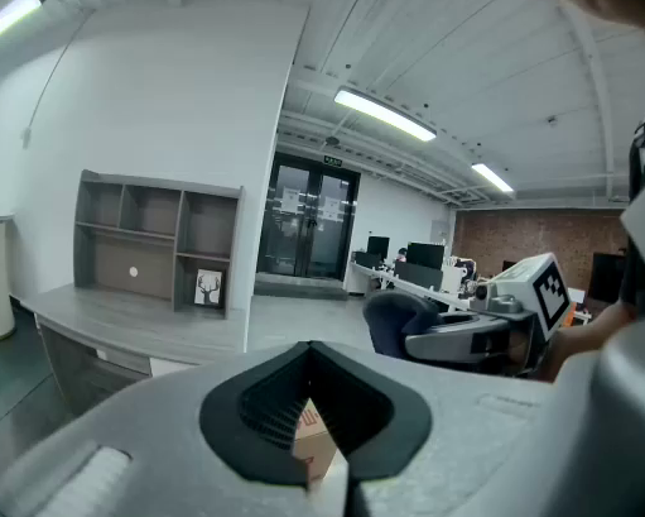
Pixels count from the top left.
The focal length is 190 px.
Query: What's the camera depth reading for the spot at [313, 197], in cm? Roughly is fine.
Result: 371
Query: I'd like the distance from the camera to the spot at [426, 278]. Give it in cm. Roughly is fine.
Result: 224
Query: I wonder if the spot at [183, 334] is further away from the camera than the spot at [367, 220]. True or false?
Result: False
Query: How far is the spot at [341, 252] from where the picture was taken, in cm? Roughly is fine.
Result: 410
